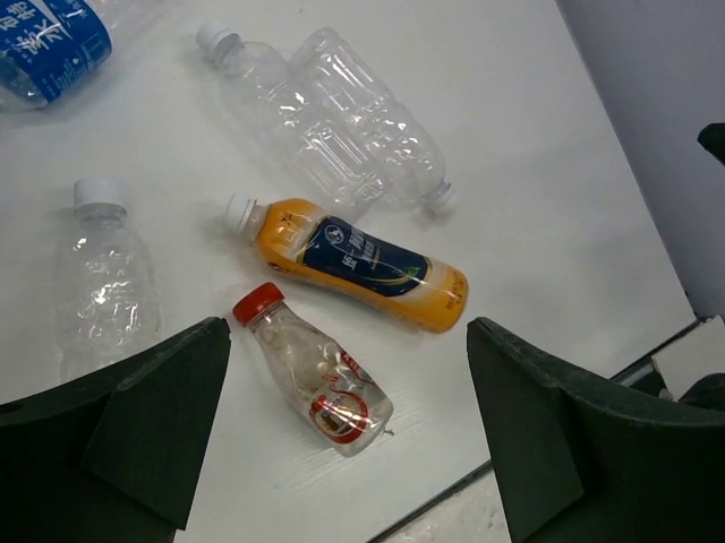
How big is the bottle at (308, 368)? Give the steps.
True size ~ 14.4 cm
Endpoints: (241, 301), (376, 436)
Apparent size = sqrt((376 - 241)**2 + (436 - 301)**2) = 191 px
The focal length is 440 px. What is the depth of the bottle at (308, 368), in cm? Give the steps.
Distance = focal length * true size / apparent size = 440 * 14.4 / 191 = 33.2 cm
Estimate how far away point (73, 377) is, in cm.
30.3
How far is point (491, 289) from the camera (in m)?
0.490
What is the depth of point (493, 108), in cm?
56.5
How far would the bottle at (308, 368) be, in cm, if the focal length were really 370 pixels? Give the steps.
Distance = focal length * true size / apparent size = 370 * 14.4 / 191 = 27.9 cm
